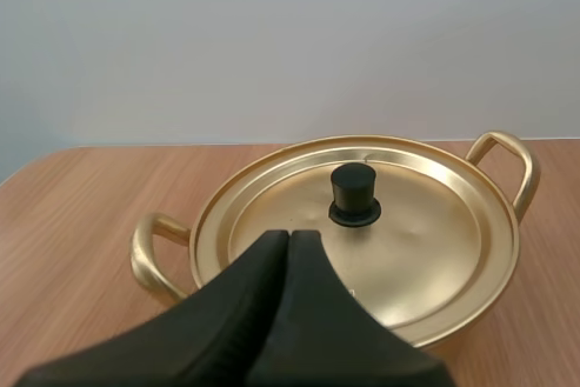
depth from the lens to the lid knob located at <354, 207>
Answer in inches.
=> 8.8 inches
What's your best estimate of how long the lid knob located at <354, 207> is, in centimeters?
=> 3.2 centimeters
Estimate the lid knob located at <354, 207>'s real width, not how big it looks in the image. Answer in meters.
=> 0.019 meters
